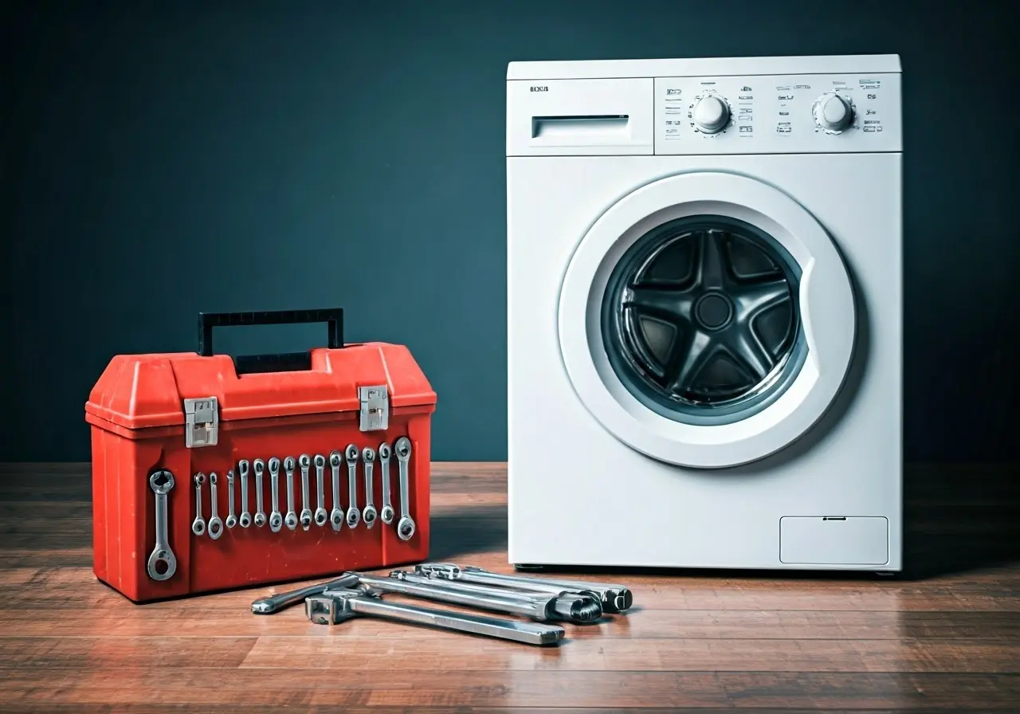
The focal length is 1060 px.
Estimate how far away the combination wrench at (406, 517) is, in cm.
199.3
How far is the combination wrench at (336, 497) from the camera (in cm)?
192.4
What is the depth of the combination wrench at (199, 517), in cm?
179.4
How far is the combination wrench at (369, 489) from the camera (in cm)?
196.3
